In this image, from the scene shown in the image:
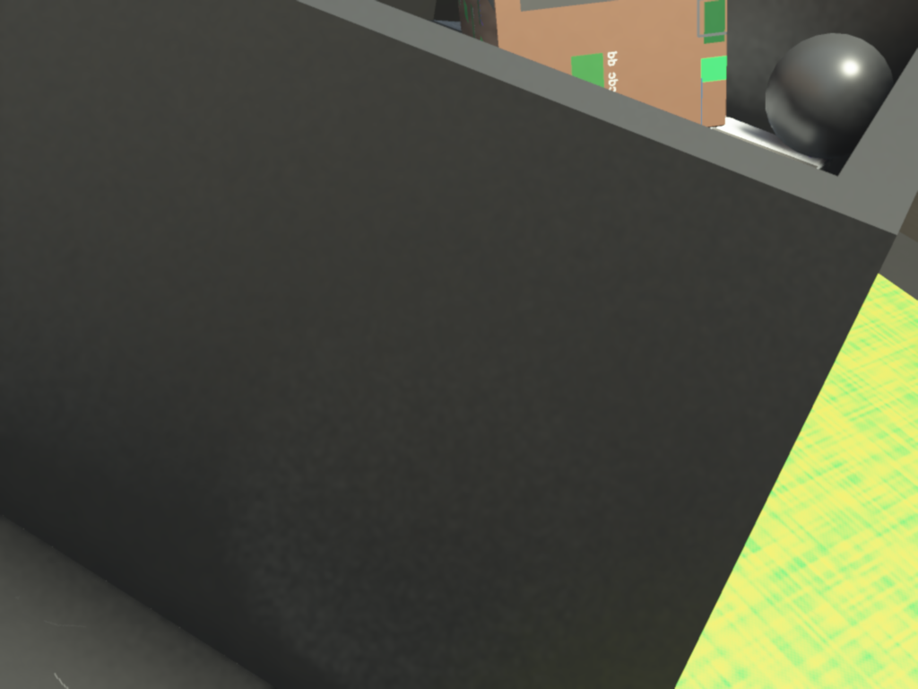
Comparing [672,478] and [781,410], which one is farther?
[672,478]

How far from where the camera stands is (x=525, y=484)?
240 mm

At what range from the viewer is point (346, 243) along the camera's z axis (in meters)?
0.231

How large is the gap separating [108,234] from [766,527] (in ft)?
0.932

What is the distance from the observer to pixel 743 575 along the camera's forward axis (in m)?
0.408

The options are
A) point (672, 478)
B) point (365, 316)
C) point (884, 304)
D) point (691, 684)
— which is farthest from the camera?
point (884, 304)

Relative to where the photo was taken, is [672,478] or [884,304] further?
[884,304]

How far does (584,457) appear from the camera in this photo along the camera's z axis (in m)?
0.228

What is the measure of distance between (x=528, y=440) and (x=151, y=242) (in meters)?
0.106

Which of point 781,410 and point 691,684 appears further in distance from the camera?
point 691,684

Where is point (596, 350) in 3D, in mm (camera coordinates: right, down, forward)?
(27, 1, 212)

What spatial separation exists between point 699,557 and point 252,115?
0.435ft

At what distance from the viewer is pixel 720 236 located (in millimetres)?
187

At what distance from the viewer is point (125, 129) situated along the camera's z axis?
0.814 ft

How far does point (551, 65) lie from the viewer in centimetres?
34.3

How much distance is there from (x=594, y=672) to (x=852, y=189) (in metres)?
0.135

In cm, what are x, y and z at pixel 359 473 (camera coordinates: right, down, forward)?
(-2.5, 3.2, 26.7)

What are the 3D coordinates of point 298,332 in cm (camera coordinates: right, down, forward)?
(-3.8, -0.3, 25.2)

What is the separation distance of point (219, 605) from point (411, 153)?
7.09 inches

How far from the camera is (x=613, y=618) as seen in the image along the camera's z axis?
0.247 meters

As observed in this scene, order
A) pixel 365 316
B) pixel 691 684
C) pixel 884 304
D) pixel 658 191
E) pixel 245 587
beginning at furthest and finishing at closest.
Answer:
pixel 884 304 → pixel 691 684 → pixel 245 587 → pixel 365 316 → pixel 658 191

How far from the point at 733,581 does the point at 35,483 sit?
252 millimetres

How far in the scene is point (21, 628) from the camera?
1.120 feet
